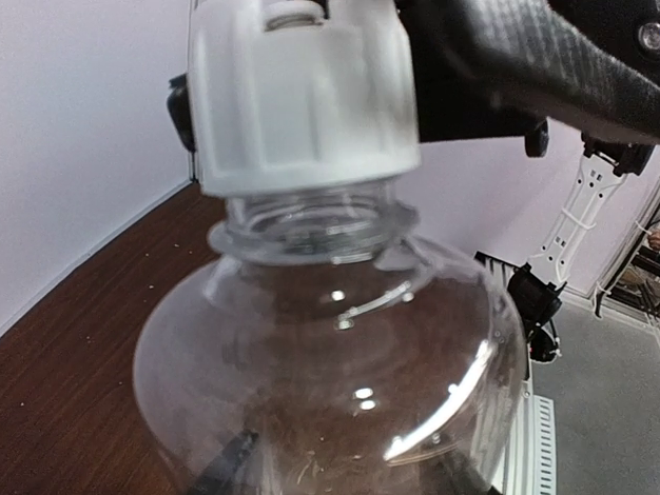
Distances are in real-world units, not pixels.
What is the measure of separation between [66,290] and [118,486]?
34.8cm

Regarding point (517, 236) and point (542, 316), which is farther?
point (517, 236)

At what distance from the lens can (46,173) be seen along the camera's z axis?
1.447 ft

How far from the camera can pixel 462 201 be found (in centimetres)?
69.3

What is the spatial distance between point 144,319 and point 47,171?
296mm

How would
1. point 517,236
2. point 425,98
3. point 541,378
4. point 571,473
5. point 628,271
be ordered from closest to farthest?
point 425,98 → point 571,473 → point 541,378 → point 517,236 → point 628,271

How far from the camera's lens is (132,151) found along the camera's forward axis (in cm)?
62.2

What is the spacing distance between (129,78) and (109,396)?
0.55m

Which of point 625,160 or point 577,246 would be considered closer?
point 625,160

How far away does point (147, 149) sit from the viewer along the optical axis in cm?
66.2

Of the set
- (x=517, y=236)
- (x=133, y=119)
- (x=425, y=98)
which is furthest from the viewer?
(x=517, y=236)

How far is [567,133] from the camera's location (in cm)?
54.0

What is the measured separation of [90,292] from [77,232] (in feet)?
0.42

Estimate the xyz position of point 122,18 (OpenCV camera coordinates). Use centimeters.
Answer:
(-36.9, -40.9, 46.8)

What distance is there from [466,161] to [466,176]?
0.03 m

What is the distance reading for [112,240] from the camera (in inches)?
23.64

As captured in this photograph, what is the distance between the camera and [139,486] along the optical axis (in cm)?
28.9

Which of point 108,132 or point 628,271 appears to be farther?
point 628,271

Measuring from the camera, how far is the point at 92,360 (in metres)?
0.40

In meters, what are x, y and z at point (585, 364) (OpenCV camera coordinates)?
(0.472, 0.214, 0.512)

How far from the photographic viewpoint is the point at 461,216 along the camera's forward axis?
2.336 ft

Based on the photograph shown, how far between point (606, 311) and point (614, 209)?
0.822ft

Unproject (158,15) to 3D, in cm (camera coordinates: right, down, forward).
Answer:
(-33.8, -45.9, 54.2)
